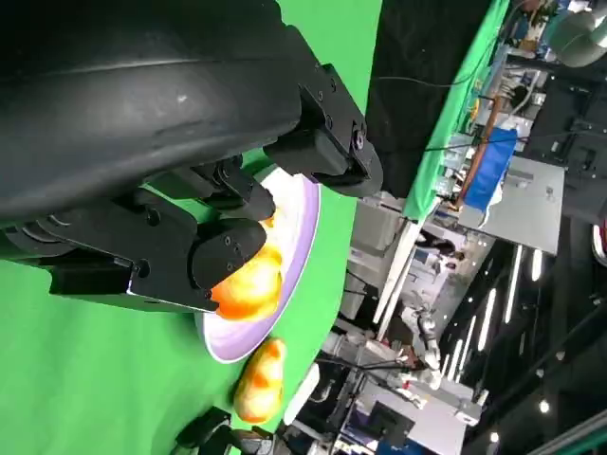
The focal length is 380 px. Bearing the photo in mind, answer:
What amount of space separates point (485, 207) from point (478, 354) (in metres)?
4.654

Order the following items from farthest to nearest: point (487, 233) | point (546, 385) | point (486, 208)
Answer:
point (546, 385)
point (487, 233)
point (486, 208)

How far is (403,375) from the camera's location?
269.4cm

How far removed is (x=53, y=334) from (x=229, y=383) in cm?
27.8

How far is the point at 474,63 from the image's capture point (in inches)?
33.02

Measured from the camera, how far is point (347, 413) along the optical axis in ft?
10.171

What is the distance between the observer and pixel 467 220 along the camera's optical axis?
1352 mm

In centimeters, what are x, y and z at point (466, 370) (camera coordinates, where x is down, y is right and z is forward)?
(191.5, 212.7, 501.0)

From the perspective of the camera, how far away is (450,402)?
270.6 cm

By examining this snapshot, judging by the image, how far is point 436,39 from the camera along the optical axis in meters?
0.819

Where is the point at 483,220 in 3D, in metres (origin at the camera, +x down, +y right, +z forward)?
(-0.028, 0.574, 1.223)

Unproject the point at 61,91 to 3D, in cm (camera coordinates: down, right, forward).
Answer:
(-2.0, -3.5, 5.3)

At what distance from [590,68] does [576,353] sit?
2.595 meters

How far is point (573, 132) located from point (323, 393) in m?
2.614

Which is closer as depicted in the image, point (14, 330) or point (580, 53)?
point (14, 330)

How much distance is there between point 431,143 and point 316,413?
9.765ft

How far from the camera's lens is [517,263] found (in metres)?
4.940

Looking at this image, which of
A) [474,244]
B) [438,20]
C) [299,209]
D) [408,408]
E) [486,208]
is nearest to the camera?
[299,209]

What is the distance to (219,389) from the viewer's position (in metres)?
0.406

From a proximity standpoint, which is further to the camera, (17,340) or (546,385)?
(546,385)

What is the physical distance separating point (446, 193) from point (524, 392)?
3.838 metres

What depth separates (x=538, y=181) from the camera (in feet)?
5.113

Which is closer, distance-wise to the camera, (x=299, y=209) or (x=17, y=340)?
(x=17, y=340)
